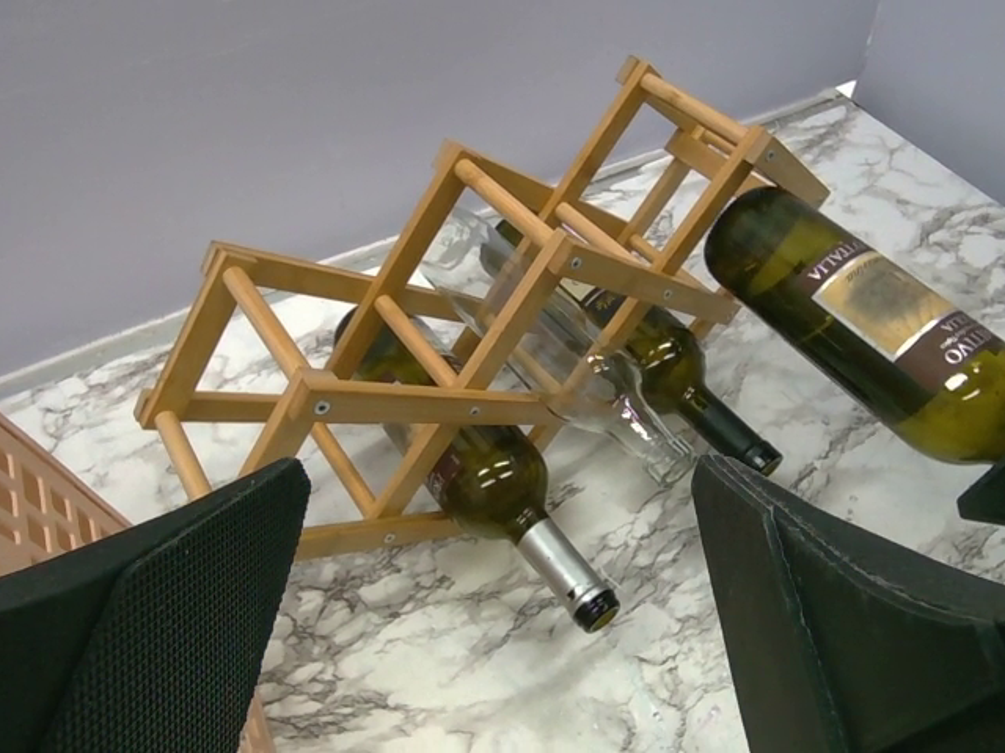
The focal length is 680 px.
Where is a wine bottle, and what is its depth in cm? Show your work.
Pixel: (944, 383)
Opposite edges: (832, 381), (911, 275)
Size in the image = √((911 - 832)² + (381 - 275)²) = 132 px
Actual size ≈ 7.3 cm
Depth = focal length × actual size / size in the image = 680 × 7.3 / 132 = 37.6 cm
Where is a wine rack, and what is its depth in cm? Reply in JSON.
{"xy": [602, 254], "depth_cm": 37.3}
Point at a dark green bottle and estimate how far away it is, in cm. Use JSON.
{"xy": [661, 345], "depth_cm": 48.4}
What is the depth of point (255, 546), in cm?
12.0
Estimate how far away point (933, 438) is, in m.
0.36
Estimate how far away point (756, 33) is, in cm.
75.4
